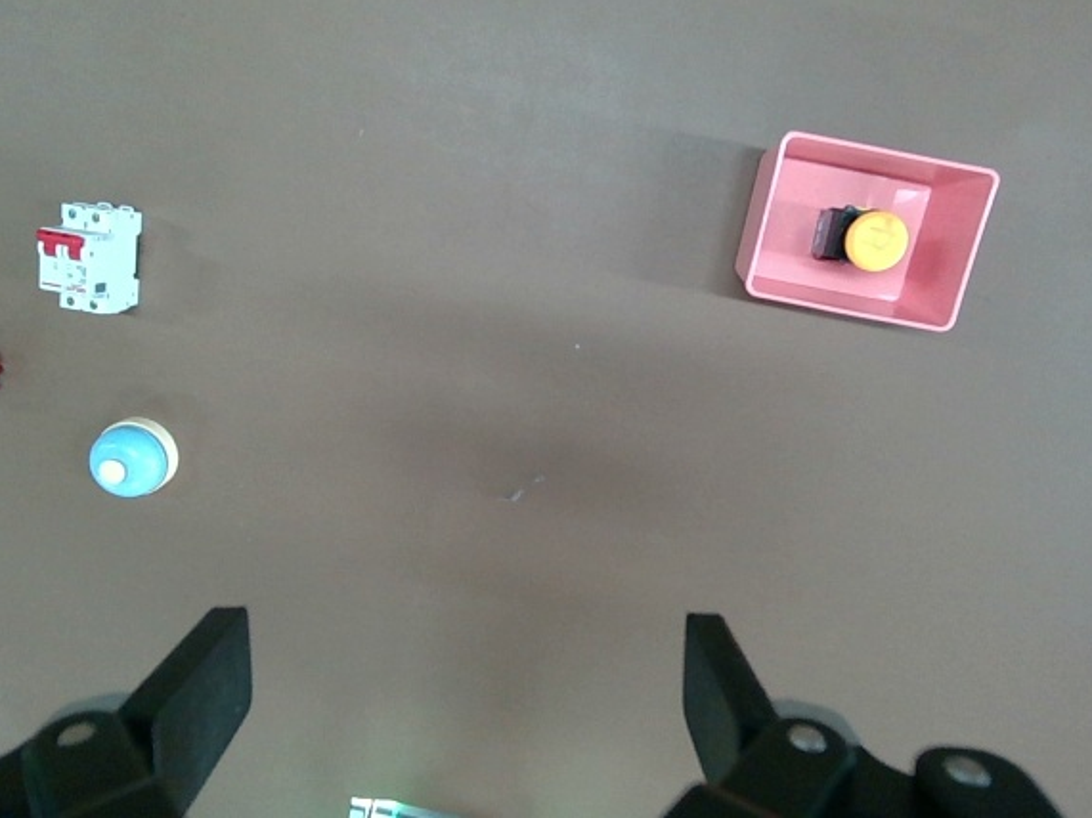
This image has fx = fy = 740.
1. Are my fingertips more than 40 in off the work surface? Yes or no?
no
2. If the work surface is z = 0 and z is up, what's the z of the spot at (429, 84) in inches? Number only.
0.0
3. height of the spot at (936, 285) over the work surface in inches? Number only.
1.5
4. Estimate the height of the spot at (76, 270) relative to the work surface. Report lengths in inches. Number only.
2.4
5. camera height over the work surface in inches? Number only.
22.5
